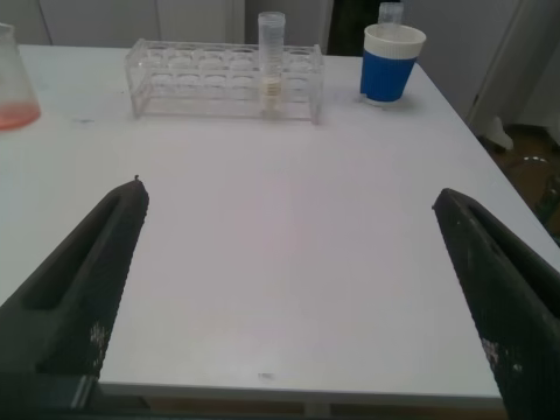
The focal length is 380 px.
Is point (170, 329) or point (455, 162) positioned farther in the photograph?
point (455, 162)

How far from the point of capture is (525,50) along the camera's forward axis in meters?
1.563

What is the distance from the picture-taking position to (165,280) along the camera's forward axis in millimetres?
292

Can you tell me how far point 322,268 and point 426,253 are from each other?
0.094 m

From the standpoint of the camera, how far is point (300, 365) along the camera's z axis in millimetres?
249

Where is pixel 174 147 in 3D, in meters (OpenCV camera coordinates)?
(-0.121, -0.071, 0.429)

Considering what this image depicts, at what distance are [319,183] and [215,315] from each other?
0.183 m

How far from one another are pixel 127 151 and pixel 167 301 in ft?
0.702

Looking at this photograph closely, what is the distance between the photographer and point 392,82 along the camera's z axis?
20.18 inches

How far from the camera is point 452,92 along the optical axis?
1604mm

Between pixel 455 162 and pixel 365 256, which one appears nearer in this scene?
pixel 365 256

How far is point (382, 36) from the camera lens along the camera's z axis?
514 millimetres

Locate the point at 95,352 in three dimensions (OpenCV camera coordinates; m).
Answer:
(-0.042, 0.032, 0.082)

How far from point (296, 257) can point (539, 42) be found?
70.82 inches

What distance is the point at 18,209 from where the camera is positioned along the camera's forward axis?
340 mm

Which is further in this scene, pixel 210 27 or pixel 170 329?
pixel 210 27

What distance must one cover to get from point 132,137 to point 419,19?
54.45 inches

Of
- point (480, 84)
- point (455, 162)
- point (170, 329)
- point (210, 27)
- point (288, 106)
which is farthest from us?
point (480, 84)

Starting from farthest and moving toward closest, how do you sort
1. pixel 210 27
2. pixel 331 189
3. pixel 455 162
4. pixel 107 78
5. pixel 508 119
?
pixel 508 119, pixel 210 27, pixel 107 78, pixel 455 162, pixel 331 189

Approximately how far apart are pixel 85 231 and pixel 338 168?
34.8cm

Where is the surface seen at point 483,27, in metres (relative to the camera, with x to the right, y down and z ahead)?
(0.747, -0.672, 1.429)

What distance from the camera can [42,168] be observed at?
386 mm

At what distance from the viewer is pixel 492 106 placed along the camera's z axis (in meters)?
1.682
